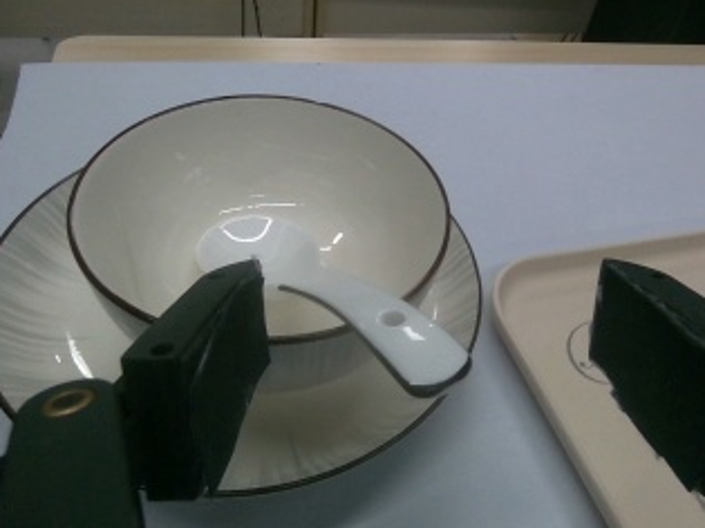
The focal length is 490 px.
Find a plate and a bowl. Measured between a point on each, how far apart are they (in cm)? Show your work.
Plate: at (52, 332), depth ≈ 17.0 cm
Bowl: at (227, 162), depth ≈ 18.7 cm
Offset in the image plane ≈ 8.5 cm
Depth offset = 18.7 − 17.0 = 1.7 cm
Total distance = √(offset in the image plane² + depth offset²) = √(8.5² + 1.7²) = 8.7 cm
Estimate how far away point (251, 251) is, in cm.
18.1
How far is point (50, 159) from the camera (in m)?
0.259
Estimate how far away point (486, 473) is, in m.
0.174
